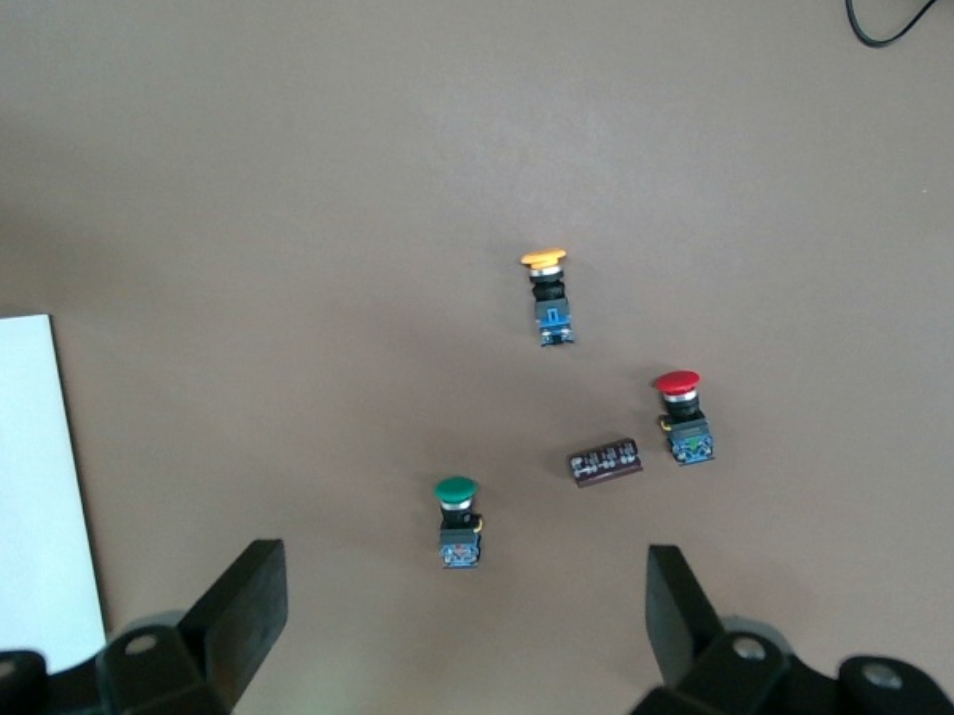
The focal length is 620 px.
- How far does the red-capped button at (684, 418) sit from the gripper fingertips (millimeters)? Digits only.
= 412
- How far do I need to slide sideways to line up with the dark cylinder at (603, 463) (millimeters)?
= right: 95
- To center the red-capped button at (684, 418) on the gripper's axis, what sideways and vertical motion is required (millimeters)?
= right: 166, then down: 57
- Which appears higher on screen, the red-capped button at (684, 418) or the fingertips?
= the red-capped button at (684, 418)
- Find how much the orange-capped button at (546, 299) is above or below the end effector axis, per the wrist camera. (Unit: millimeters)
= up: 48
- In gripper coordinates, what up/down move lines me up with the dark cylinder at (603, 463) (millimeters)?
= down: 98
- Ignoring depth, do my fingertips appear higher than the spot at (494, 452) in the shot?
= no
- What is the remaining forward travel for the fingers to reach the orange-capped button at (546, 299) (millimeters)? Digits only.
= 372
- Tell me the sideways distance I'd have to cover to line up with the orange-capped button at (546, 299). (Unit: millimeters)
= right: 43
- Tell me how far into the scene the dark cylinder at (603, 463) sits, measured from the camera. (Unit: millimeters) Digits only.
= 549
